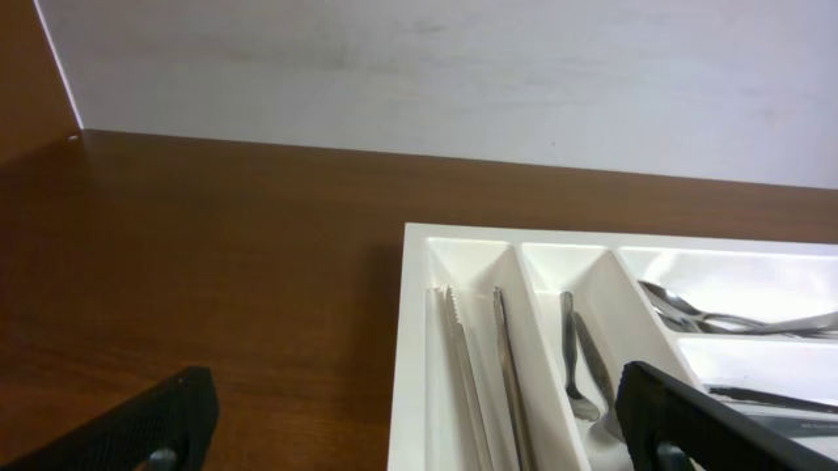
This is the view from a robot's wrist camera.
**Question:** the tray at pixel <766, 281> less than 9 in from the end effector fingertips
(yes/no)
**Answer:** no

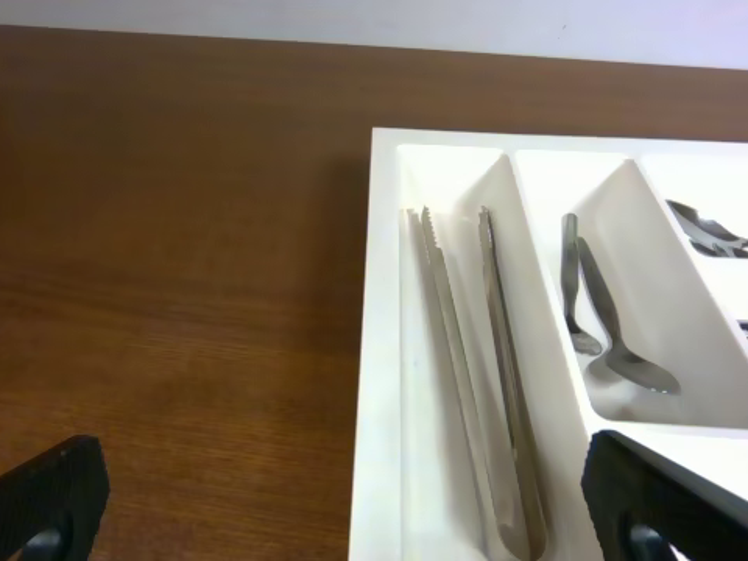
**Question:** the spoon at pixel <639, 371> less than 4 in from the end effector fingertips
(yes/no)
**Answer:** no

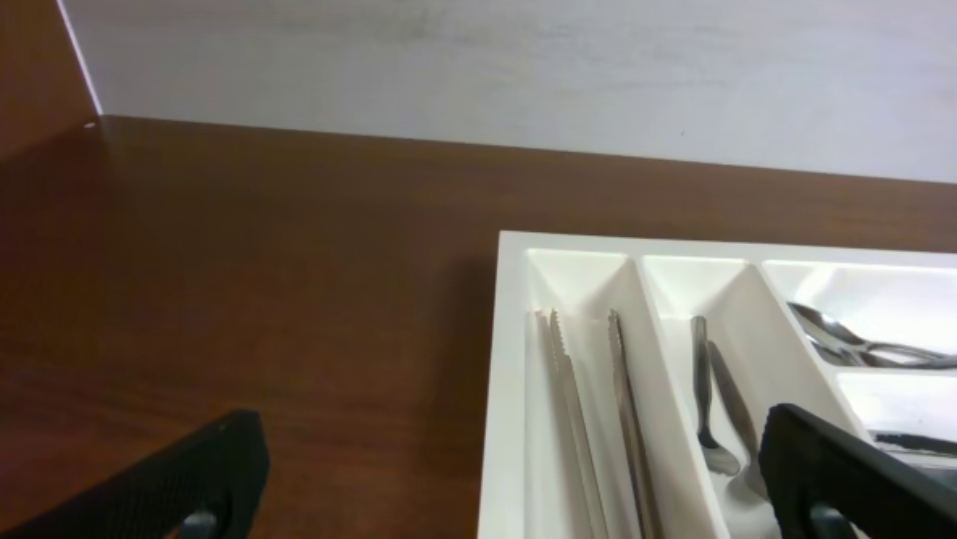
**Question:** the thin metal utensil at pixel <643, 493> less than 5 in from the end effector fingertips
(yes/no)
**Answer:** no

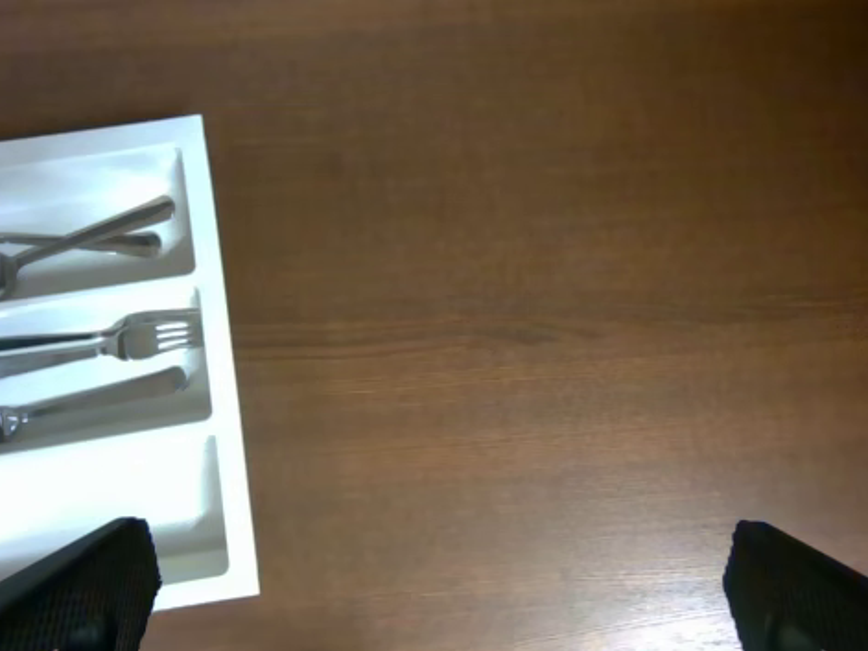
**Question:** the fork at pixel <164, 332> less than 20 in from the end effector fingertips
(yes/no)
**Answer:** yes

